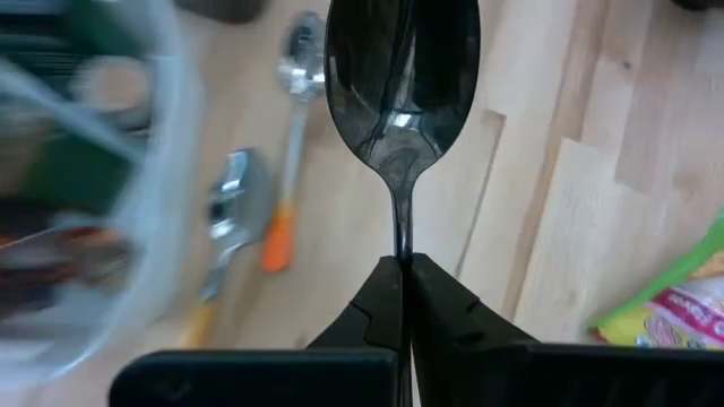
Query: what is distance of pixel column 470, row 178 to the camera
(Unit: centimetres) Roughly is fine.
Result: In this image, the depth of pixel column 470, row 178 is roughly 25 centimetres.
Query: How far does the black spoon at pixel column 403, row 84 lie from the point of view of this shot, in centimetres? Roughly is fine.
Result: Looking through the camera, the black spoon at pixel column 403, row 84 is about 10 centimetres away.
Query: In this picture, how far from the camera is pixel column 619, row 296, in centimetres? Roughly is fine.
Result: The range from the camera to pixel column 619, row 296 is 25 centimetres.
